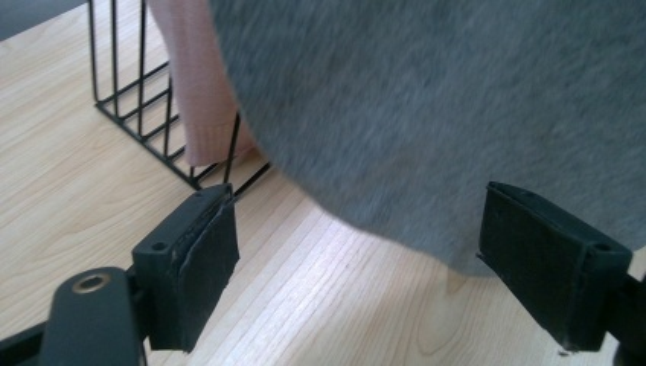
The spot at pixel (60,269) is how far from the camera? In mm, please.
Around 213 mm.
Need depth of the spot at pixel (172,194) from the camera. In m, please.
Its depth is about 0.246 m.
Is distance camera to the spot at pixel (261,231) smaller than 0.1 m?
No
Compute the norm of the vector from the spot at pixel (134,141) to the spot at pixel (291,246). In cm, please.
I get 16.0 cm.
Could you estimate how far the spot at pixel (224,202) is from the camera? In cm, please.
Roughly 8.9 cm.
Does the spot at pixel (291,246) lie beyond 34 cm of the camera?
No
